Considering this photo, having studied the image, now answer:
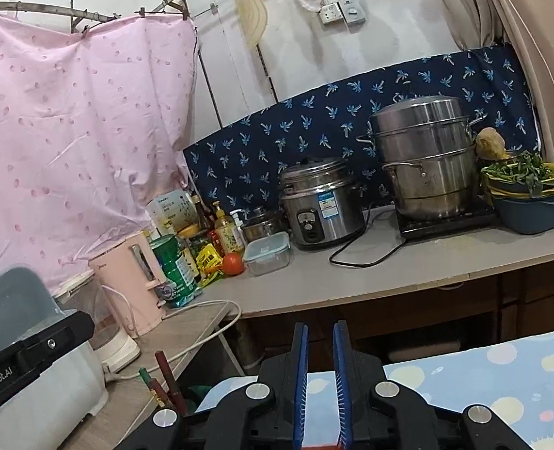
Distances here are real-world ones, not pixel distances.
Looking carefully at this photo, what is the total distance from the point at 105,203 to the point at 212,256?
1.401 feet

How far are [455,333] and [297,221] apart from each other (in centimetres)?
58.7

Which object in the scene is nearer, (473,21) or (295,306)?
(295,306)

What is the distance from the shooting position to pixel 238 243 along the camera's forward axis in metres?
1.139

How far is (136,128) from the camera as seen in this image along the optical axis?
3.412 ft

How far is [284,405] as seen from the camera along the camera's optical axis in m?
0.071

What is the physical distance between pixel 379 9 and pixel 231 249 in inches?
45.64

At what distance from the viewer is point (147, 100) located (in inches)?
41.49

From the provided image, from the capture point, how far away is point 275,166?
1.210 meters

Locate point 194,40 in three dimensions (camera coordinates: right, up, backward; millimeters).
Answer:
(-419, 883, -1201)

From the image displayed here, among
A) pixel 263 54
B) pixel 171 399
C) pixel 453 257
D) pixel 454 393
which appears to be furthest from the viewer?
pixel 263 54

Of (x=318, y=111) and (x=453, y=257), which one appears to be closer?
(x=453, y=257)

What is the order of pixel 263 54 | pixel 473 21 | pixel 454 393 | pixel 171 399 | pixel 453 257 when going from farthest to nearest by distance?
pixel 263 54, pixel 473 21, pixel 453 257, pixel 454 393, pixel 171 399

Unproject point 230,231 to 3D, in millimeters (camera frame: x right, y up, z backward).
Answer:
(-177, -21, -1137)

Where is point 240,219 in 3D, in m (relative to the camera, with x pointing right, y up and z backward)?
(-0.154, 0.023, -1.270)

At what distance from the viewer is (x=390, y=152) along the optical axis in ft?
2.432

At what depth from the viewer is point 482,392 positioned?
276 millimetres

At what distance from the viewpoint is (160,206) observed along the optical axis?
1152 millimetres

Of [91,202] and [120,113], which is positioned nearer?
[91,202]

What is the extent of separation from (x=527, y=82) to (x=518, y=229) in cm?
61.5

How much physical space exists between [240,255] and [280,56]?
850mm

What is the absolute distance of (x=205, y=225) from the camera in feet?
3.870

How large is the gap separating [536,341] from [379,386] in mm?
440
